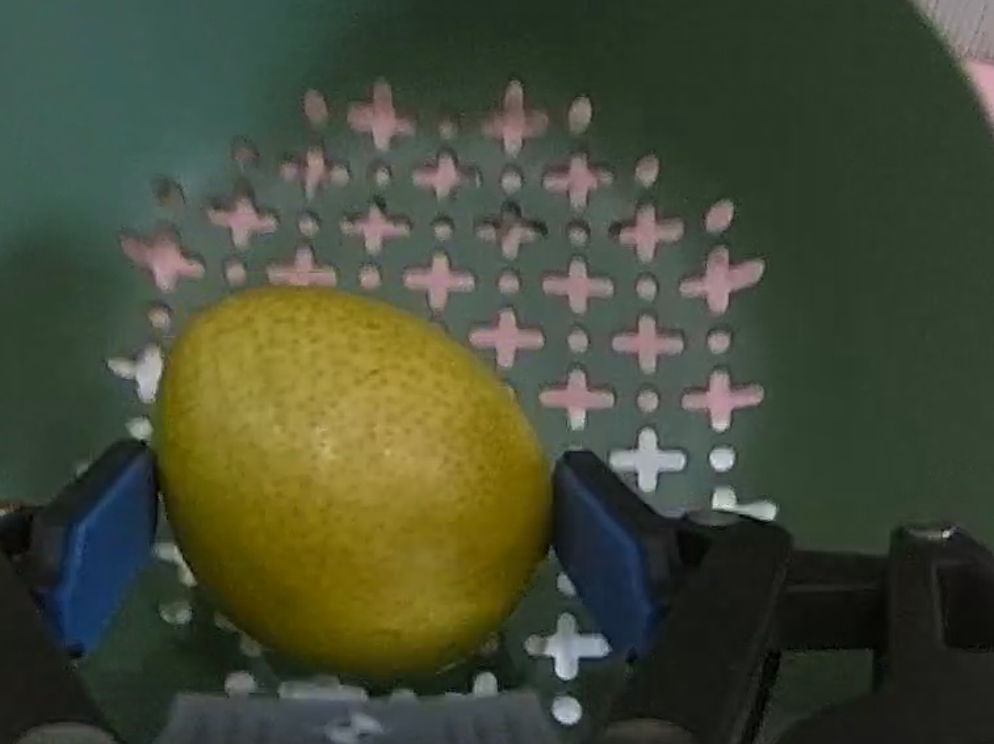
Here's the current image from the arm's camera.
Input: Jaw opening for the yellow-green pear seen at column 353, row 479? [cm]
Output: 5.4
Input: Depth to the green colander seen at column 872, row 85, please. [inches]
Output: 6.2
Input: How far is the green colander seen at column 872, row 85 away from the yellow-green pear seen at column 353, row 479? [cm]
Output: 11.5
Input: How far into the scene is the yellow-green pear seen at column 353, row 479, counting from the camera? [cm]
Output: 11.1
